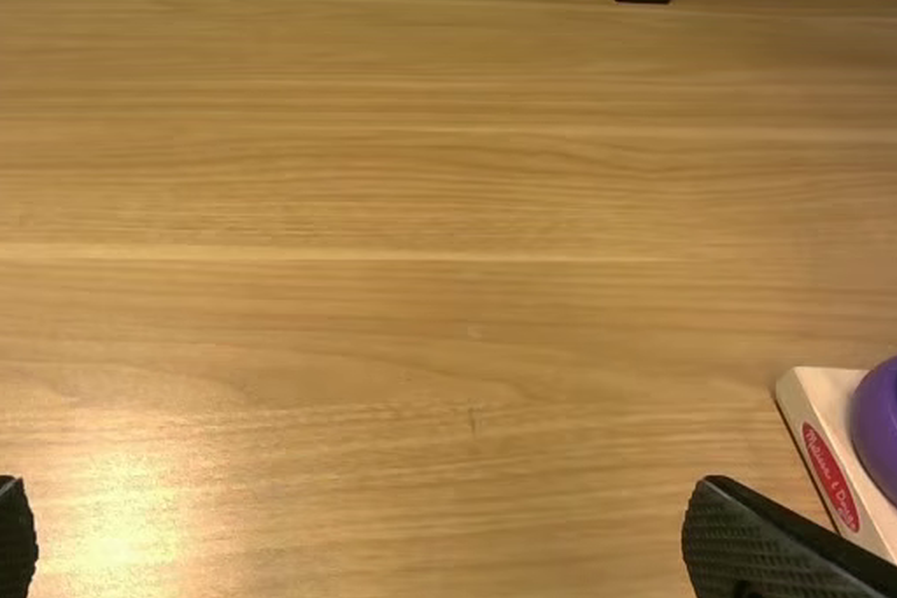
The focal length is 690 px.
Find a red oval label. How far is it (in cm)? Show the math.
Pixel: (834, 486)
Opposite edges: (804, 425), (856, 530)
Size in the image = √((856 - 804)² + (530 - 425)²) = 117 px
Real size ≈ 3.7 cm
Depth = focal length · real size / size in the image = 690 · 3.7 / 117 = 21.8 cm
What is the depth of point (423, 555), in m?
0.21
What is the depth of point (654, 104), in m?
0.43
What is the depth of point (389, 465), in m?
0.23
